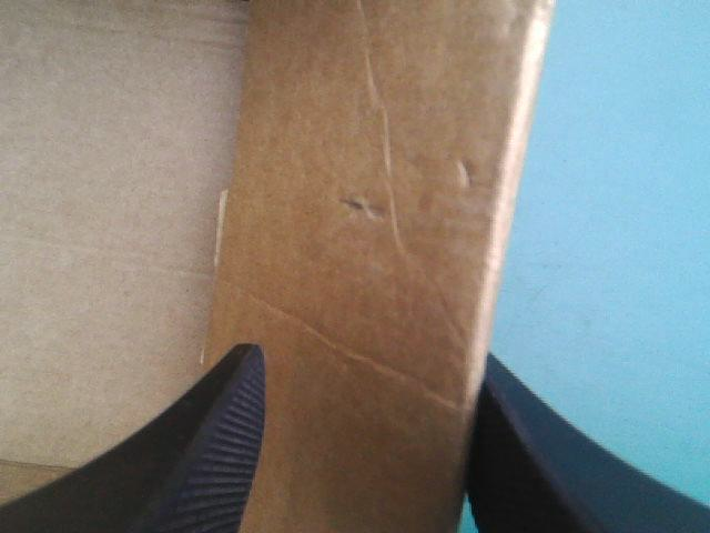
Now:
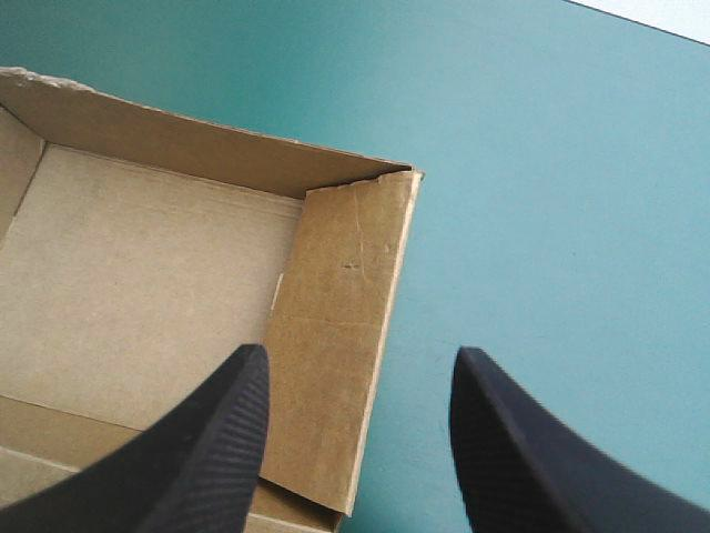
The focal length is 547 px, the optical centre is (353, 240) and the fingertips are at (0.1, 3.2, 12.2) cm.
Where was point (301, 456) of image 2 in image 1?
out of view
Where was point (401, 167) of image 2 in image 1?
out of view
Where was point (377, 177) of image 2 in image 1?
out of view
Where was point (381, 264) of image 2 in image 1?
[446, 222]
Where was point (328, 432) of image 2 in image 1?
out of view
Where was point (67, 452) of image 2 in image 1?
out of view
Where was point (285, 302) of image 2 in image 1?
[236, 259]
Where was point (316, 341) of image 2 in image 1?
[302, 375]
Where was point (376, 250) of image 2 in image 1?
[430, 174]
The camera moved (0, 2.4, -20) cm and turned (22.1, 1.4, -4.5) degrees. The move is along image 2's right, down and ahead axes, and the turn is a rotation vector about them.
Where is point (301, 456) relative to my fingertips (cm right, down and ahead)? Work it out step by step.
Match in image 1: out of view, so can't triangulate
Depth ≈ 29.5 cm
Right of the camera = (x − centre x) × depth / focal length = (301 − 353) × 29.5 / 547 = -2.8 cm
Down from the camera = (y − centre y) × depth / focal length = (456 − 240) × 29.5 / 547 = 11.6 cm
From the fingertips = (right, down, depth) − fingertips = (-2.8, 11.6, 29.5) − (0.1, 3.2, 12.2) = (-2.9, 8.4, 17.3) cm
Would closing now pinch that exact spot? no
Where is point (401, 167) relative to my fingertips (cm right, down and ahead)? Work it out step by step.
Match in image 1: out of view, so can't triangulate
Depth ≈ 30.9 cm
Right of the camera = (x − centre x) × depth / focal length = (401 − 353) × 30.9 / 547 = 2.7 cm
Down from the camera = (y − centre y) × depth / focal length = (167 − 240) × 30.9 / 547 = -4.1 cm
From the fingertips = (right, down, depth) − fingertips = (2.7, -4.1, 30.9) − (0.1, 3.2, 12.2) = (2.6, -7.3, 18.7) cm
Would closing now pinch that exact spot? no
